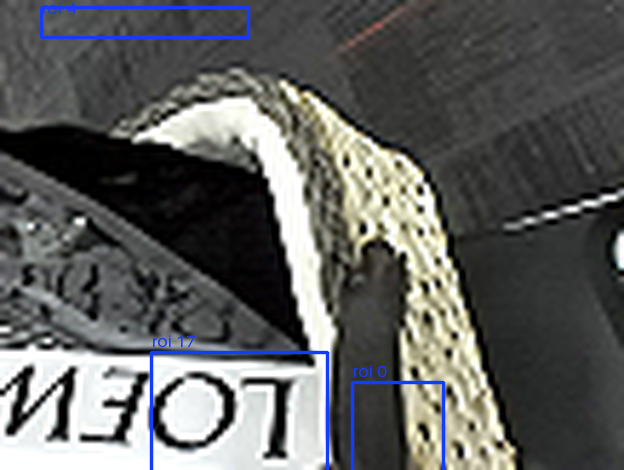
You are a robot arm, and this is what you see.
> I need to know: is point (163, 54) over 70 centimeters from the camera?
yes
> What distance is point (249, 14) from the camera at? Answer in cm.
approx. 96.3 centimeters
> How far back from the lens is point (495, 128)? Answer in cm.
approx. 74.7 centimeters
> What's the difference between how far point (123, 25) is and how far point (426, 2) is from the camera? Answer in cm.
approx. 32.5 centimeters
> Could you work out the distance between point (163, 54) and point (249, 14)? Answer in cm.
approx. 22.7 centimeters
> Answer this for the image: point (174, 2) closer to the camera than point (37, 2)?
yes
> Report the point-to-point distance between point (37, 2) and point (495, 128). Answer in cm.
approx. 122.6 centimeters
